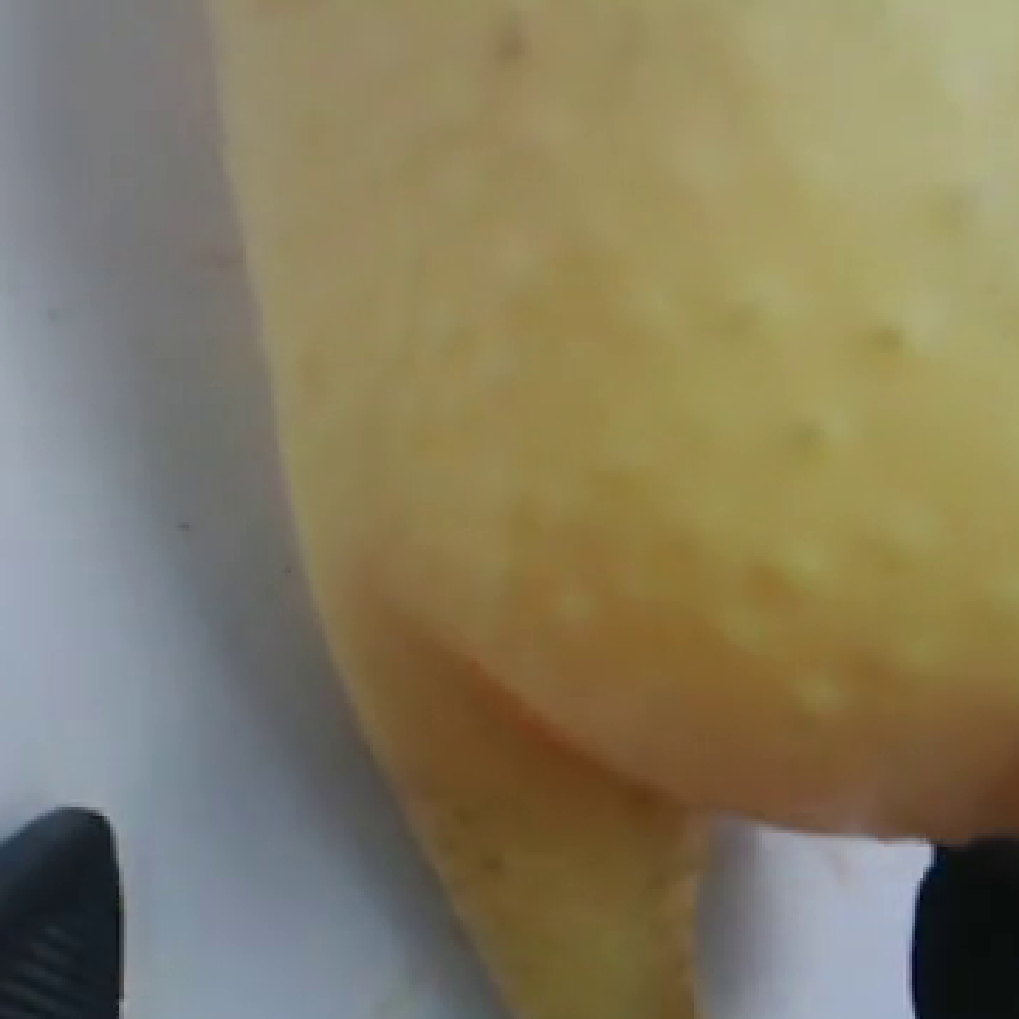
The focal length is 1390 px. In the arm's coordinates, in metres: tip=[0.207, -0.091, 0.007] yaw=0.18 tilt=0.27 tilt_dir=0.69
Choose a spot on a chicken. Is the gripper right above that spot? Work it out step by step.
Chicken: at (845, 399)
Going straight down, the gripper lands at: (523, 944)
Error right in the picture: about 0.002 m
Error up in the picture: about 0.052 m
Picture right, in the arm's axes = (cos(yaw), sin(yaw)) = (cos(0.18), sin(0.18)) = (0.984, 0.179)
Picture up, in the arm's axes = (-sin(yaw), cos(yaw)) = (-0.179, 0.984)
Move = error right * picture right + error up * picture up = 0.002 * (0.984, 0.179) + 0.052 * (-0.179, 0.984) = (-0.007, 0.052) m
Goal = tip + move = (0.207, -0.091) + (-0.007, 0.052) = (0.200, -0.039) m
Length of the move = sqrt((-0.007)^2 + 0.052^2) = 0.052 m
Lined up (within 0.02 m)? 0.052 >= 0.02, so no
